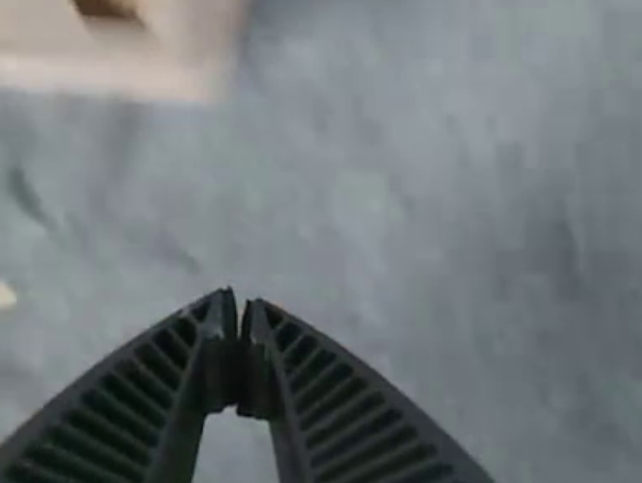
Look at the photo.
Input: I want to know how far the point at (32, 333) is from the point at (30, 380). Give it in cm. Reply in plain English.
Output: The point at (30, 380) lies at a distance from the point at (32, 333) of about 1.8 centimetres.
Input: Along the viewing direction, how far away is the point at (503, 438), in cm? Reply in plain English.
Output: The distance from the camera to the point at (503, 438) is 31.4 centimetres.
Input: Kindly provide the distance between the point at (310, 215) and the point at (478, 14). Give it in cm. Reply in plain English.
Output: As the crow flies, the point at (310, 215) to the point at (478, 14) is 12.4 centimetres.
